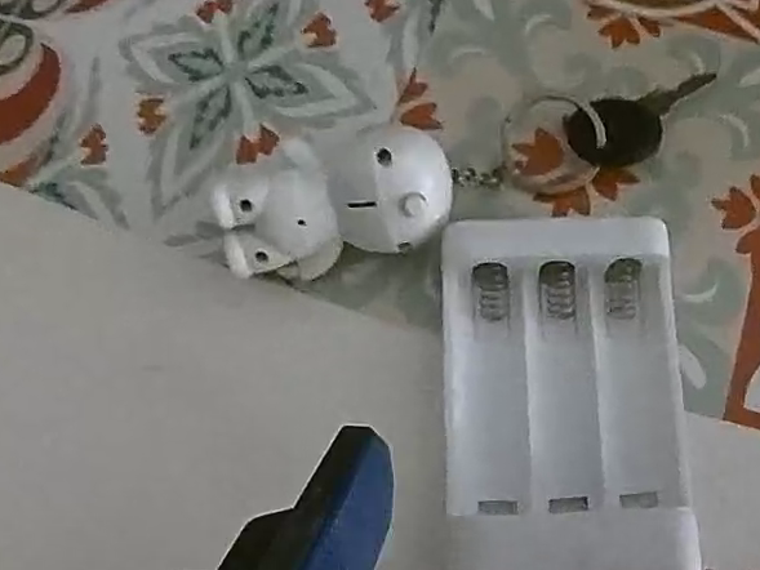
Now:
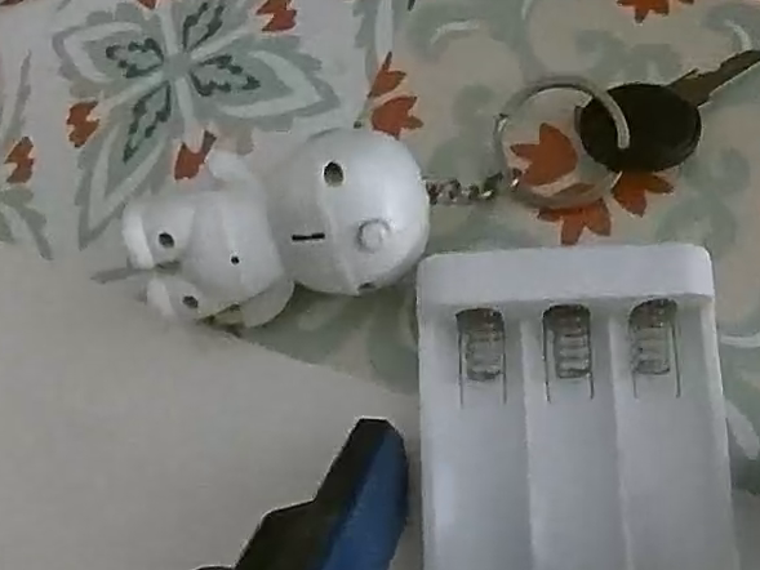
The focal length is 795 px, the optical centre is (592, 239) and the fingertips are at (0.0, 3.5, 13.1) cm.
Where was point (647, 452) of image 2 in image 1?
[618, 378]
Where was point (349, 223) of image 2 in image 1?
[395, 195]
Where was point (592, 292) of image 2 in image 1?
[578, 252]
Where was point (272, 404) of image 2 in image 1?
[316, 348]
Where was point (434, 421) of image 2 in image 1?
[454, 349]
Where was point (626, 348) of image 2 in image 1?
[602, 298]
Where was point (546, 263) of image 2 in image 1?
[543, 229]
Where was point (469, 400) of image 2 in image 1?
[480, 334]
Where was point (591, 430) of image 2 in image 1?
[575, 360]
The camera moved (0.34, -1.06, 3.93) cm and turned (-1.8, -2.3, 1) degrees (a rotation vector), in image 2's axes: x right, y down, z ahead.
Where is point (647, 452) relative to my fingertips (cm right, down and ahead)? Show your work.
Match in image 1: (618, 378)
Lens distortion: small
With the camera's turn undone = (618, 378) rotated by (1.8, 2.3, -1) degrees = (652, 352)
Disparity in y = 352 - 452 = -100 px
Pixels from centre = 352 - 239 = 113 px
Depth = (focal length · move down - pixels from centre · move ahead) / disparity = (795 · (-1.06) - 113 · 3.93) / (-100) = (-842.7 - 444.09) / (-100) = -1286.79 / (-100) = 12.9 cm
Right of the camera = (x - centre x) · depth / focal length = (647 - 592) · 12.9 / 795 = 0.9 cm
Down from the camera = (y - centre y) · depth / focal length = (452 - 239) · 12.9 / 795 = 3.5 cm
From the fingertips = (right, down, depth) - fingertips = (0.9, 3.5, 12.9) - (0.0, 3.5, 13.1) = (0.9, 0.0, -0.2) cm
Would the fingertips close on that exact spot? yes
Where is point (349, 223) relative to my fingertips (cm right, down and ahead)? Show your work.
Match in image 1: (395, 195)
Lens distortion: small
With the camera's turn undone = (395, 195) rotated by (1.8, 2.3, -1) degrees = (427, 174)
Disparity in x = 427 - 349 = 78 px
Pixels from centre = 427 - 592 = -165 px
Depth = (focal length · move right - pixels from centre · move ahead) / disparity = (795 · 0.34 - (-165) · 3.93) / 78 = (270.3 - (-648.45)) / 78 = 918.75 / 78 = 11.8 cm
Right of the camera = (x - centre x) · depth / focal length = (349 - 592) · 11.8 / 795 = -3.6 cm
Down from the camera = (y - centre y) · depth / focal length = (223 - 239) · 11.8 / 795 = -0.2 cm
From the fingertips = (right, down, depth) - fingertips = (-3.6, -0.2, 11.8) - (0.0, 3.5, 13.1) = (-3.6, -3.7, -1.3) cm
Would the fingertips close on that exact spot? no
